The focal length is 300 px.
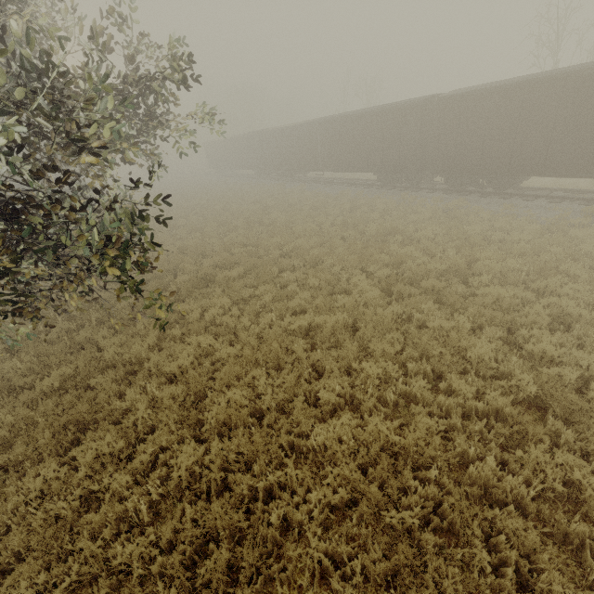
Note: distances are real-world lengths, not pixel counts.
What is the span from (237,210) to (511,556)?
21.1 metres

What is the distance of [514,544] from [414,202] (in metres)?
16.7

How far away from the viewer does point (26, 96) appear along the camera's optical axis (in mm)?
4695

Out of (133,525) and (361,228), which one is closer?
(133,525)

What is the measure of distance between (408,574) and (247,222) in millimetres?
16150

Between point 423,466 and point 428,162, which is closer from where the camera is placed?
point 423,466

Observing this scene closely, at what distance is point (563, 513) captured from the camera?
3.78 metres

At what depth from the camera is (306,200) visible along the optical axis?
67.2 ft

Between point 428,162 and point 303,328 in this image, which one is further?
point 428,162

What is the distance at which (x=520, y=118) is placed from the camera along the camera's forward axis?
12.7 m

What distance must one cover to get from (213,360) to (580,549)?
21.3ft

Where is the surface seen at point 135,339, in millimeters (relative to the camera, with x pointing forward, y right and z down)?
(8016, -4346, 1140)

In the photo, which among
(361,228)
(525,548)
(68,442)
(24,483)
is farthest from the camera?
(361,228)

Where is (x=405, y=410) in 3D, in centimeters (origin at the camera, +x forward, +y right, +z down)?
(542, 197, 207)

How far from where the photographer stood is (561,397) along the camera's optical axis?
483 centimetres

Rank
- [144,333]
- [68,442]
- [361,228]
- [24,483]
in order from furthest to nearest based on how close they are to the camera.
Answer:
[361,228] > [144,333] > [68,442] > [24,483]

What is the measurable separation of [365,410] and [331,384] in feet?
2.51

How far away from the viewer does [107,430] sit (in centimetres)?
555

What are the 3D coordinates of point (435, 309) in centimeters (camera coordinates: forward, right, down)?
(760, 355, 32)

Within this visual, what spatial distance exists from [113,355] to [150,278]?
5330 mm

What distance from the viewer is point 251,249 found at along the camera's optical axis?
1255cm

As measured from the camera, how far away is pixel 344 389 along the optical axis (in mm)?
5656

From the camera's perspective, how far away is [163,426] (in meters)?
5.10
